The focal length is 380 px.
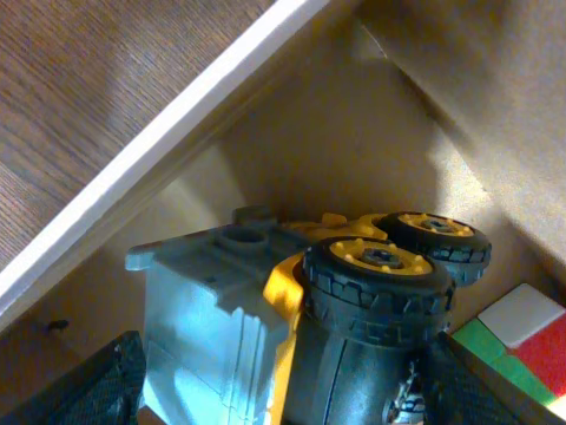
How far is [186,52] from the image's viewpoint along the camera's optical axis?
139 mm

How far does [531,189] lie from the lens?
0.377 feet

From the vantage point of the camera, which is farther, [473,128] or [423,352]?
[473,128]

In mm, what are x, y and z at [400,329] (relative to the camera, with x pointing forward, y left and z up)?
(75, -23, -23)

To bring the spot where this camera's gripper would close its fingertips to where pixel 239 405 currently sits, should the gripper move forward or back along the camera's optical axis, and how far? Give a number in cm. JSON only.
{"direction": "back", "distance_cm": 1.9}

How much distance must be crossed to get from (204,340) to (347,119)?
0.322 feet

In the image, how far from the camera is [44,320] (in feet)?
0.544

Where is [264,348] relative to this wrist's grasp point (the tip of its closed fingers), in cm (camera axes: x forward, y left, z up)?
(-2.3, 0.0, 0.9)

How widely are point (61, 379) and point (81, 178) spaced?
10.4 cm

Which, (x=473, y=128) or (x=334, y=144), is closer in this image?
(x=473, y=128)

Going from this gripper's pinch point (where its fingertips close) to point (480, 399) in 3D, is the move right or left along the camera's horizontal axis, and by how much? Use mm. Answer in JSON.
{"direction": "right", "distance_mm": 36}

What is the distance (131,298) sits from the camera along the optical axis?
0.536ft

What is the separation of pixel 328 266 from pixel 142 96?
0.105 m

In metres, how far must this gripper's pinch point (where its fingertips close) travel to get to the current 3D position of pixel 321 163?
0.078

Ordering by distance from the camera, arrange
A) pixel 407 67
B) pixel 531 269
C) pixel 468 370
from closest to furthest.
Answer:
pixel 468 370, pixel 407 67, pixel 531 269

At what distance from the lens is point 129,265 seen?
0.094m

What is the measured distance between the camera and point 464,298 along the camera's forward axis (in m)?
0.166

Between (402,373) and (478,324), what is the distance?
0.103 m

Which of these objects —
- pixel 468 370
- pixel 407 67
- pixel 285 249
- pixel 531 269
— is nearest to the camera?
pixel 468 370

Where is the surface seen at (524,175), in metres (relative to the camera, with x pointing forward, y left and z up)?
(0.111, -0.069, 0.011)

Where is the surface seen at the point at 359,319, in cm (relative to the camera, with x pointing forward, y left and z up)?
(7.5, -1.5, -2.1)

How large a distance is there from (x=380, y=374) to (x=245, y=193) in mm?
91

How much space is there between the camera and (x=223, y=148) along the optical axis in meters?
0.146

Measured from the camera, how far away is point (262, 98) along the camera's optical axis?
0.464 ft

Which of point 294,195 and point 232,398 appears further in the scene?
point 294,195

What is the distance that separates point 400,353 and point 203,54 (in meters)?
0.119

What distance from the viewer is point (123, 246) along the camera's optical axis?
15.7 cm
